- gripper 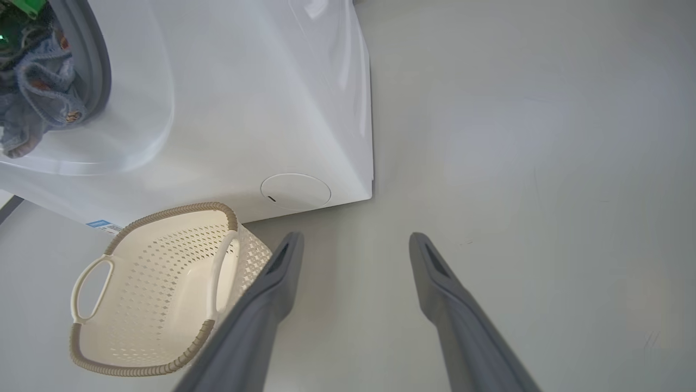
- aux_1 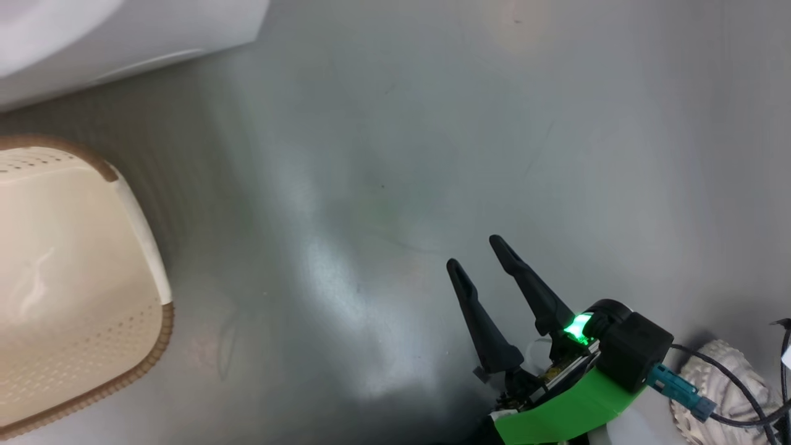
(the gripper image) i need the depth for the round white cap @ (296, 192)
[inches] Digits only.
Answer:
15.8
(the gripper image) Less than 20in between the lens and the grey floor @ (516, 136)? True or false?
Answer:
True.
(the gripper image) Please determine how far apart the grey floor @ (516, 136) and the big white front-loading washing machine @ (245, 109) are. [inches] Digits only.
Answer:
14.6
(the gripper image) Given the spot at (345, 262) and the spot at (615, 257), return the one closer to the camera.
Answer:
spot at (615, 257)
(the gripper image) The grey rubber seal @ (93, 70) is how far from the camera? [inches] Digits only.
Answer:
9.7
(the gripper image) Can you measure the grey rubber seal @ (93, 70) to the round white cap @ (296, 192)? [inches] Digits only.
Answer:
10.2
